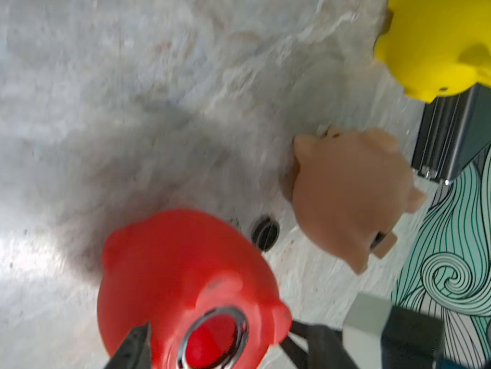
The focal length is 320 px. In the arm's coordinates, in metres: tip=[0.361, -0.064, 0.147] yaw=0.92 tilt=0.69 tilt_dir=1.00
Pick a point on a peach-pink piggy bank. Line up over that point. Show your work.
Peach-pink piggy bank: at (349, 194)
Where the gripper would land: (80, 167)
Offset right in the picture ≈ 0.190 m
Offset up in the picture ≈ -0.058 m
Picture right, in the arm's axes = (cos(yaw), sin(yaw)) = (cos(0.92), sin(0.92)) = (0.606, 0.796)
Picture up, in the arm's axes = (-sin(yaw), cos(yaw)) = (-0.796, 0.606)
Move = offset right * picture right + offset up * picture up = 0.190 * (0.606, 0.796) + (-0.058) * (-0.796, 0.606) = (0.161, 0.116) m
Target = tip + move = (0.361, -0.064) + (0.161, 0.116) = (0.522, 0.052) m
Length of the move = sqrt(0.161^2 + 0.116^2) = 0.198 m
Lined up already (within 0.02 m)? 0.198 >= 0.02, so no
